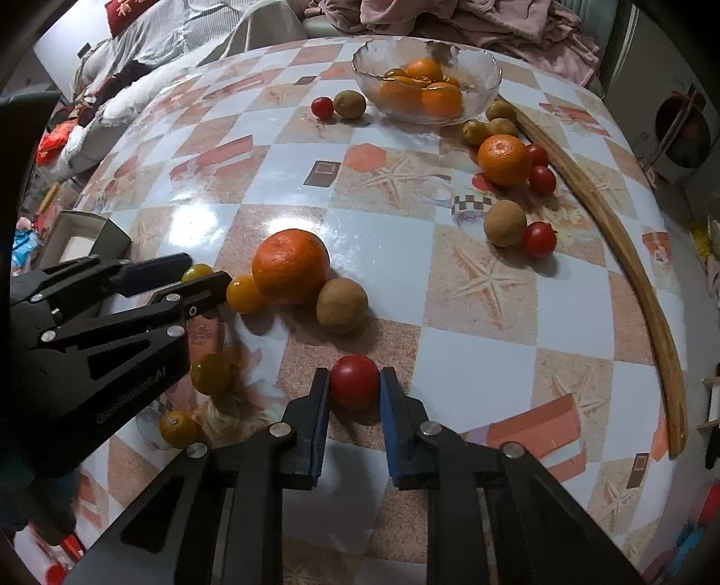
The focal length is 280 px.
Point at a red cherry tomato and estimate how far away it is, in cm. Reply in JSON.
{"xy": [355, 382], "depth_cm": 11.2}
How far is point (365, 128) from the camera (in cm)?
18.6
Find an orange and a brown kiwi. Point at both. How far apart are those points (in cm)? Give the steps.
Orange: at (503, 154), depth ~ 13.3 cm
Brown kiwi: at (341, 305), depth ~ 12.1 cm
Offset across the image ~ 13.6 cm
Depth offset = 13.3 - 12.1 = 1.2 cm
Total distance = sqrt(offset across the image**2 + depth offset**2) = sqrt(13.6**2 + 1.2**2) = 13.7 cm
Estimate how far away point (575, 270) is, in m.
0.132
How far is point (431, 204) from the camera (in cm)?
15.7
